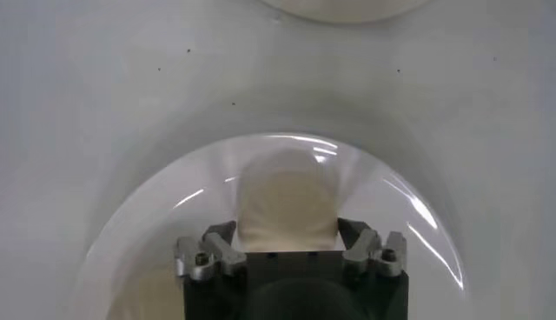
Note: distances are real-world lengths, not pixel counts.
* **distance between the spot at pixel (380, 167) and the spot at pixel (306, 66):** 4.4 inches
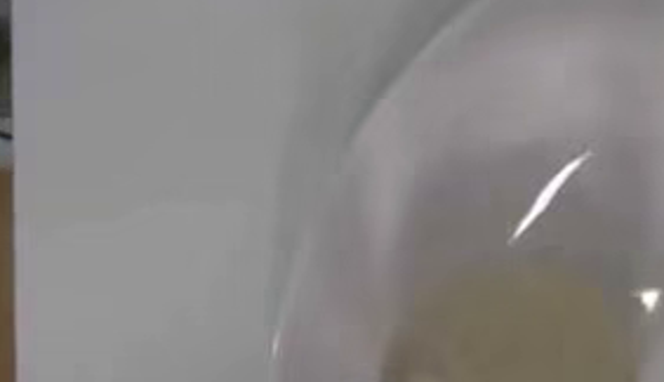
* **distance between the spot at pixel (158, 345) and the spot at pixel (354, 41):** 4.7 inches
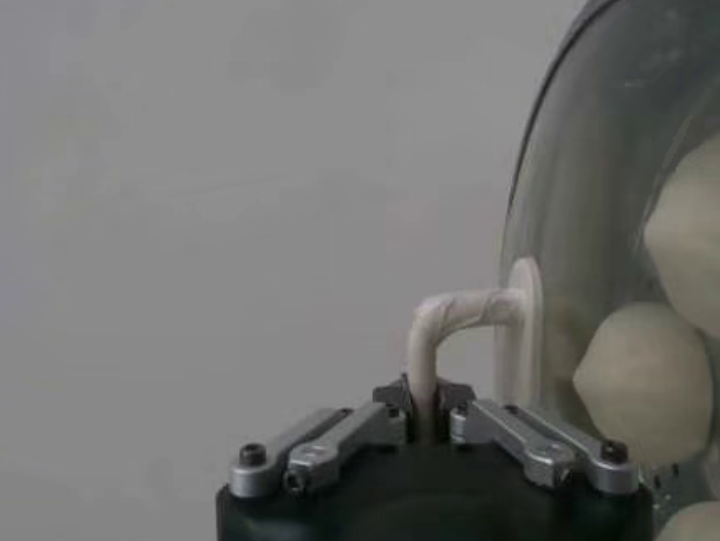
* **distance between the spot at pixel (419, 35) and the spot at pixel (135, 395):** 15.0 inches
